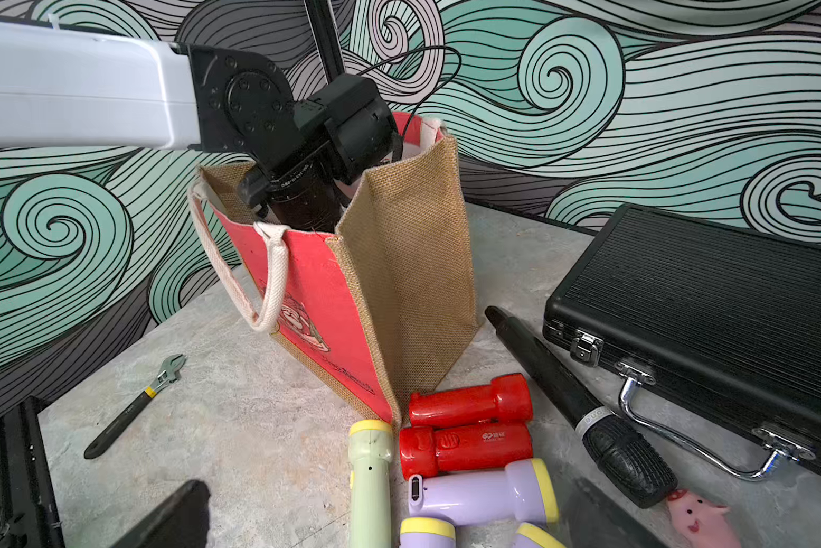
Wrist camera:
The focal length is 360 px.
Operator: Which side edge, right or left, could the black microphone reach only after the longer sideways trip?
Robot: Left
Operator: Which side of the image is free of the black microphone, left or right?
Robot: Left
